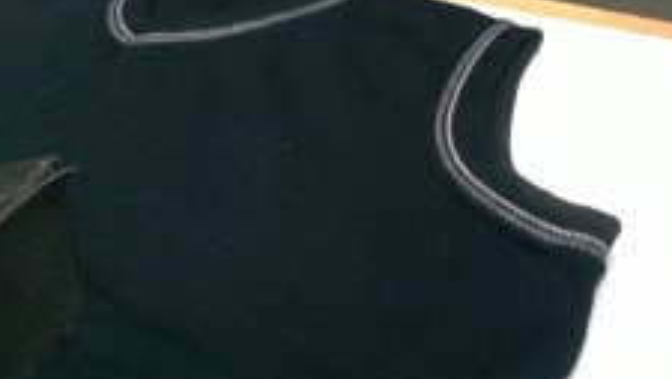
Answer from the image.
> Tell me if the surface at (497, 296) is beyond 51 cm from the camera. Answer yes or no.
No.
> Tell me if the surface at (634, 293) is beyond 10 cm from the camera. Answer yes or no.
Yes.
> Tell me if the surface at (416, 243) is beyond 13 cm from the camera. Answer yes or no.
Yes.
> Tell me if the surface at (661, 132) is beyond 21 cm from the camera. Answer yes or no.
Yes.
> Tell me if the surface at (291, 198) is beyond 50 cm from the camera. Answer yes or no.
No.
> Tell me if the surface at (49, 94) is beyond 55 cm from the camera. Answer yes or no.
No.
